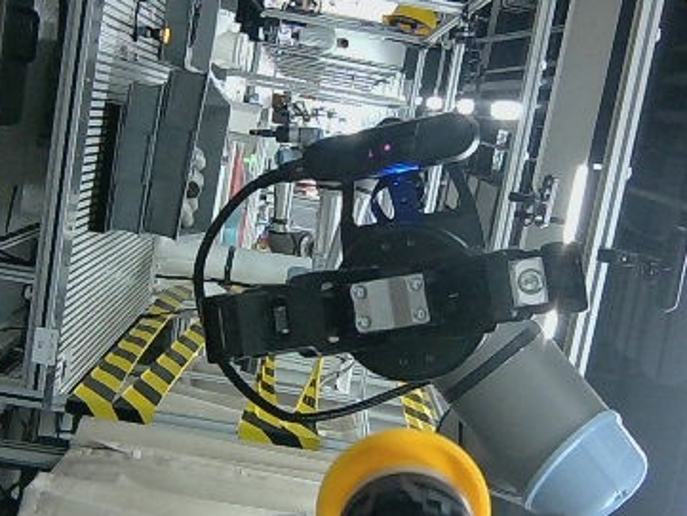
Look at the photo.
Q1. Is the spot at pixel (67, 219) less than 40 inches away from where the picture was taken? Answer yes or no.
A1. no

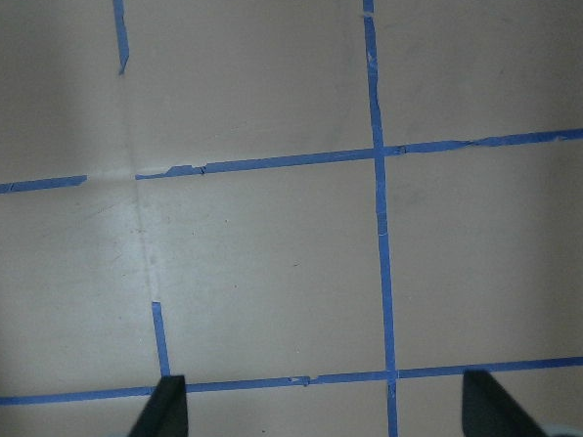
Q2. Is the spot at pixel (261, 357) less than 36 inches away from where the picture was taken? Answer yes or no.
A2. yes

